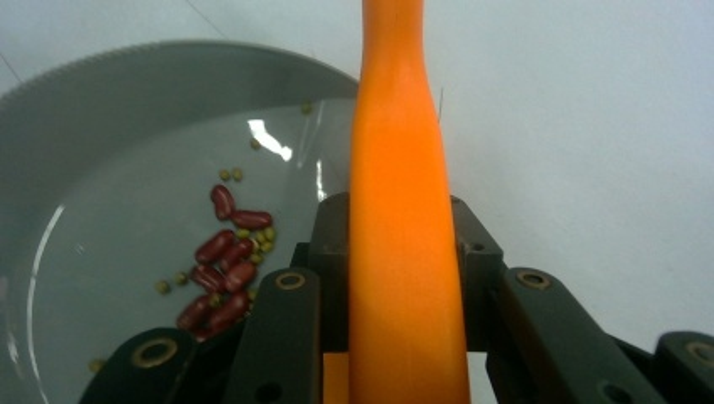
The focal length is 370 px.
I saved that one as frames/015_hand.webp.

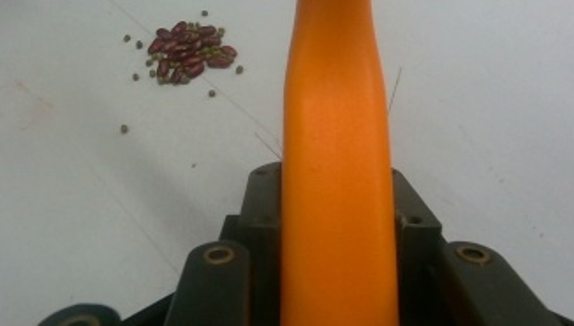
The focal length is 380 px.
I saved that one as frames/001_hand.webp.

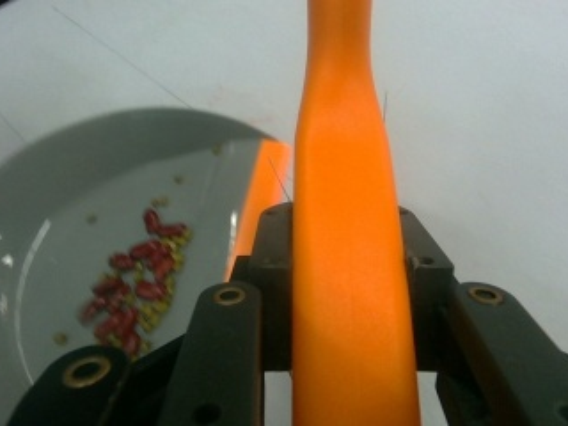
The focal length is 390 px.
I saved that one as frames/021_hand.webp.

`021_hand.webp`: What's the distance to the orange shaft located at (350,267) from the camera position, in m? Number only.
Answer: 0.076
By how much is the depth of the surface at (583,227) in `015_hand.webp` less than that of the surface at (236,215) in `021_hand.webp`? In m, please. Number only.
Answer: 0.064
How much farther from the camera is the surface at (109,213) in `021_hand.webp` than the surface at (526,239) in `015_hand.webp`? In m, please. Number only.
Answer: 0.080
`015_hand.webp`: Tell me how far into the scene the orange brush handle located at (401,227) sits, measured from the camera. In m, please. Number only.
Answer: 0.078
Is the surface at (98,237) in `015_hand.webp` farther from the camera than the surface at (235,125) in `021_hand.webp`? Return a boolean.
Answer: false
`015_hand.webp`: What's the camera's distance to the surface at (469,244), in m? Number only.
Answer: 0.080
